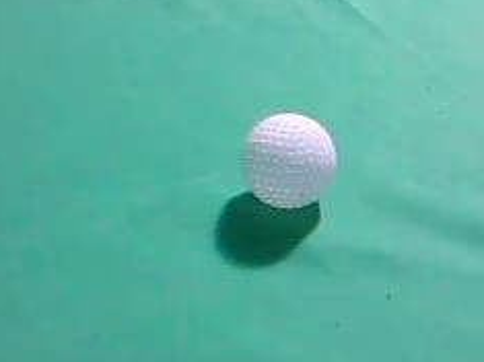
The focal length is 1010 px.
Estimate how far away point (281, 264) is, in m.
0.411
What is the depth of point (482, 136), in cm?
46.9
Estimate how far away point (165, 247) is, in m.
0.423
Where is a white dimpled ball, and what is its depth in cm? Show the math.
Location: (291, 159)
Edges: (291, 114), (291, 208)
Size in pixels = 208 - 114 = 94 px
True size: about 3.9 cm
Depth = focal length * true size / size in pixels = 1010 * 3.9 / 94 = 41.9 cm
